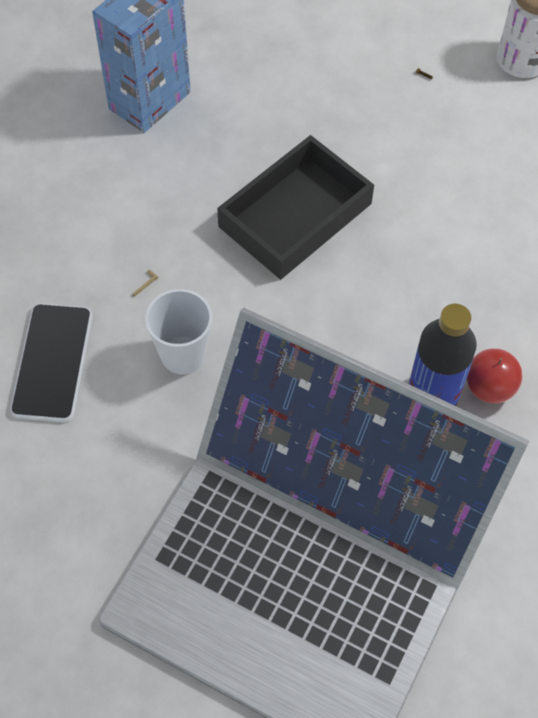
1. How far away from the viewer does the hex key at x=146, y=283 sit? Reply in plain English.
About 132 cm.
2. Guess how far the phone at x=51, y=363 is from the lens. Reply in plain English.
Somewhere near 126 cm.
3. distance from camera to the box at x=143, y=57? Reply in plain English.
That's 133 cm.
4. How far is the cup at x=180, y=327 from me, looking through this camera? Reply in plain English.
127 cm, roughly.
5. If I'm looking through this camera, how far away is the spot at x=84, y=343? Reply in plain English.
It's about 127 cm away.
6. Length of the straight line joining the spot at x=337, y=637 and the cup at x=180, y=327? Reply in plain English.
Roughly 38 cm.
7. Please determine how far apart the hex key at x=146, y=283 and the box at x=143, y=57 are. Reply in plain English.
The distance is about 26 cm.
